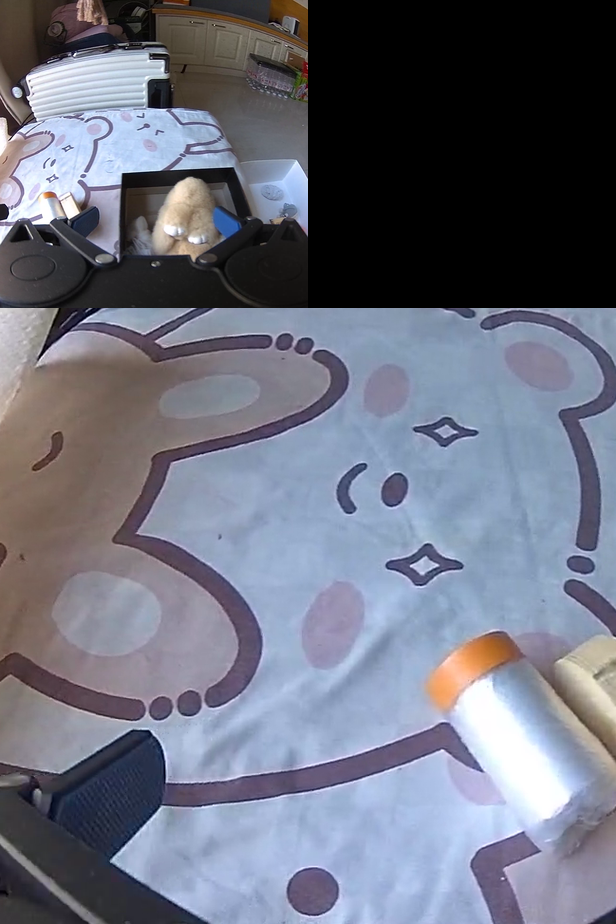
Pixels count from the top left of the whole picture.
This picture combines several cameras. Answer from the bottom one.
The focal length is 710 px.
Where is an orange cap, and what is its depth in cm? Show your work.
Location: (473, 666)
Edges: (430, 695), (510, 637)
Size in the image = √((510 − 430)² + (695 − 637)²) = 99 px
Real size ≈ 4.2 cm
Depth = focal length × real size / size in the image = 710 × 4.2 / 99 = 30.1 cm
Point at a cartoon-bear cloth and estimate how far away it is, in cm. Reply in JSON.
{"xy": [304, 469], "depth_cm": 40.7}
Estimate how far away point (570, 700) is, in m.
0.30
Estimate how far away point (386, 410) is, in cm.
43.7
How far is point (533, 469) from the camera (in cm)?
41.0
